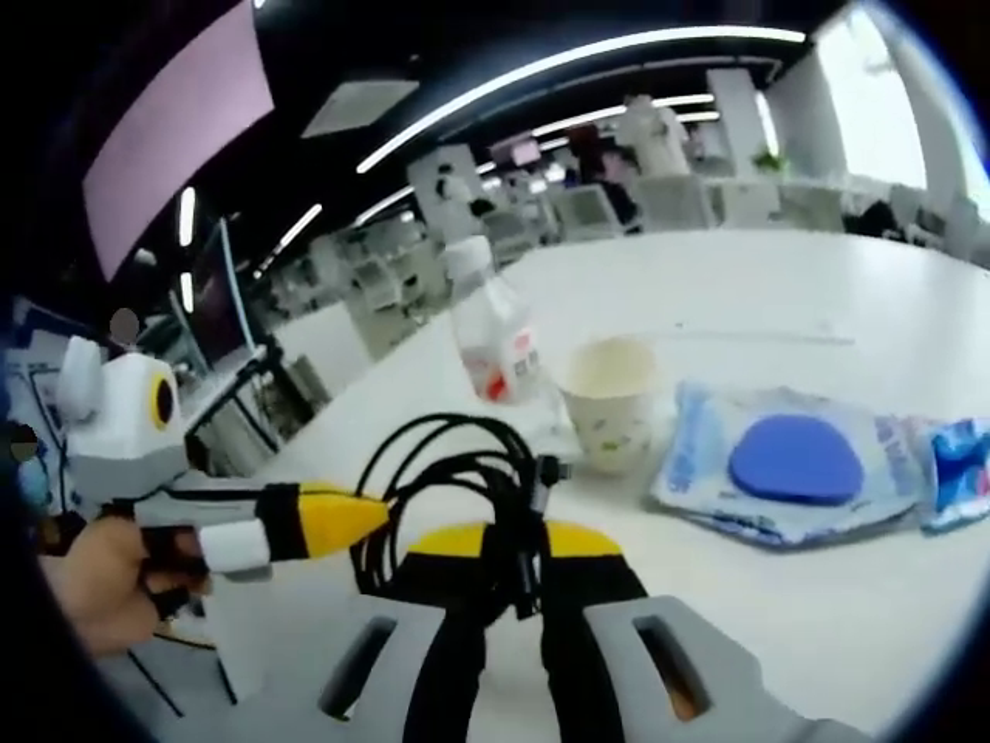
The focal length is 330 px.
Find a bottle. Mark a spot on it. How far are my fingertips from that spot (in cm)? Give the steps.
Where the fingertips would meet: pixel (538, 512), depth ~ 12.8 cm
Bottle: pixel (489, 313), depth ~ 20.8 cm
Ahead = object depth - fingertip depth = 20.8 - 12.8 = 8.0 cm
Right of the fingertips ~ -2.5 cm
Down from the fingertips ~ -9.7 cm
Total distance = sqrt(ahead**2 + right**2 + down**2) = sqrt(8.0**2 + (-2.5)**2 + (-9.7)**2) = 12.8 cm
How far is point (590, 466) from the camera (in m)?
0.242
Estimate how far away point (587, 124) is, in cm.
237.3
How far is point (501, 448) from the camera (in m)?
0.292
